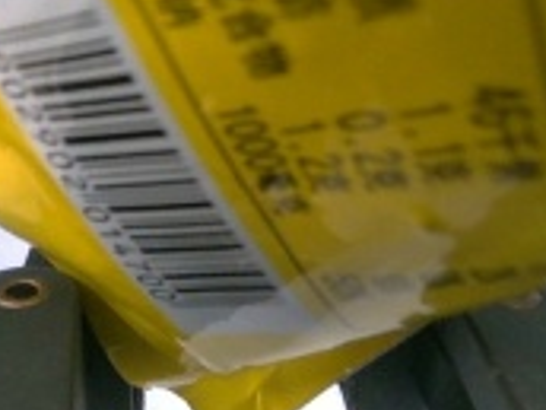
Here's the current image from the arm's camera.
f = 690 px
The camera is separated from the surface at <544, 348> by 7.0 centimetres.
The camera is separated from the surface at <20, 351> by 6.5 centimetres.
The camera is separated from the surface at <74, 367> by 6.4 centimetres.
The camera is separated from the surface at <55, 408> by 5.9 centimetres.
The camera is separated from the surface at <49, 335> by 6.8 centimetres.
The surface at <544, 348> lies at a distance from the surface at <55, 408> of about 4.5 centimetres.
